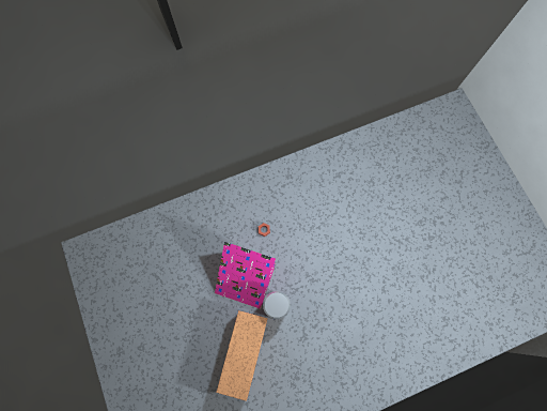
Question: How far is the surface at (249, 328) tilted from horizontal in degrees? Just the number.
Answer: 0

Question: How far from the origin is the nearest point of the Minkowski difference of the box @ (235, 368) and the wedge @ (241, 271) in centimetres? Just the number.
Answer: 1.8

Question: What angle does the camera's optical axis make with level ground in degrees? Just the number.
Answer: 74

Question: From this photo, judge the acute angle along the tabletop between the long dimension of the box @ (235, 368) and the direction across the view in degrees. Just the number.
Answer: 75

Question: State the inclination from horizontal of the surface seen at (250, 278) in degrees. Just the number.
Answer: 49

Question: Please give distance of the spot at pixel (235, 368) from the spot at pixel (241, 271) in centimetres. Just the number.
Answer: 23.2

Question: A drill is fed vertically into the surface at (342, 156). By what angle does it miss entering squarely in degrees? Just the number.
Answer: 0

